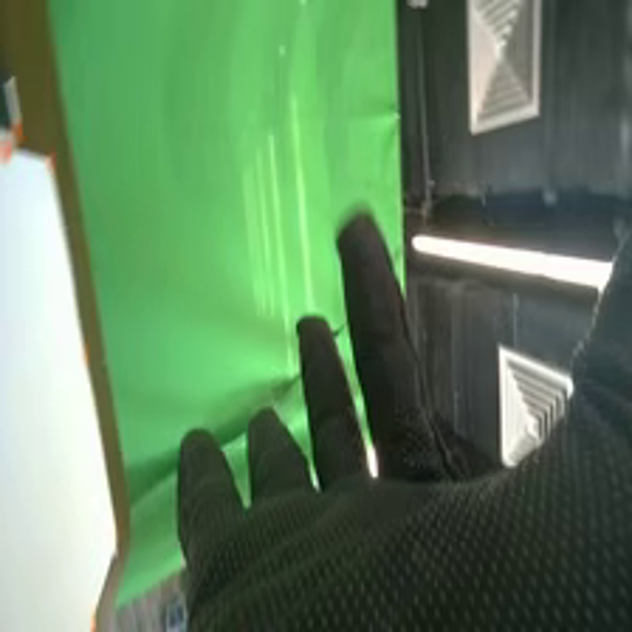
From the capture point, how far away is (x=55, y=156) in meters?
0.382

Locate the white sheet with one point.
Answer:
(49, 410)

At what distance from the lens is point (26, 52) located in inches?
13.64
